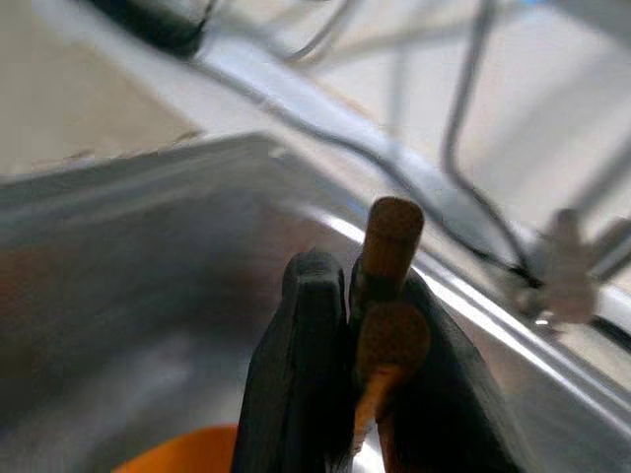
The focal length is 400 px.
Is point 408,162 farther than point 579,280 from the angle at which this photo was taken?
Yes

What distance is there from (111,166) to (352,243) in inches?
6.30

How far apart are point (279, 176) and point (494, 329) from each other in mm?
185

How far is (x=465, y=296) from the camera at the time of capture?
27.5cm

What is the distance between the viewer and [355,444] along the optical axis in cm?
7.0

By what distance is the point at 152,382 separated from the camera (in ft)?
0.895

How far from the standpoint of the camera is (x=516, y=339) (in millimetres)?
266

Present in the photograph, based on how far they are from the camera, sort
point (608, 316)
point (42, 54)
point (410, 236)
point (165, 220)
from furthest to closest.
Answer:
point (608, 316)
point (42, 54)
point (165, 220)
point (410, 236)

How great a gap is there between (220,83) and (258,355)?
1.194 ft

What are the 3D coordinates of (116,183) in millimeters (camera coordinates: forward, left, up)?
(207, 105, 26)

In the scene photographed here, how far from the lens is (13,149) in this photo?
192mm

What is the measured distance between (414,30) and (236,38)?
0.575 ft

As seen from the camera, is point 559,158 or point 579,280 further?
point 559,158

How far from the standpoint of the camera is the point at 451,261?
305 millimetres

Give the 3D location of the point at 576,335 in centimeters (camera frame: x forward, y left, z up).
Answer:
(29.6, -19.6, -7.7)

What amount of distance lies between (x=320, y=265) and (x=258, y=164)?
0.220 m

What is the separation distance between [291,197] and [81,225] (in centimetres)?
13.6

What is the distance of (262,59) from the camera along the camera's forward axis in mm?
386

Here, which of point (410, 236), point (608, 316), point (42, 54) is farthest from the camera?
point (608, 316)

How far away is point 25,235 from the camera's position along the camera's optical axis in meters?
0.162

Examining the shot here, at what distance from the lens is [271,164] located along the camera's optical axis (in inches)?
11.85

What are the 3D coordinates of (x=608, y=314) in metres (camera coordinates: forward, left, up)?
(0.314, -0.233, -0.065)
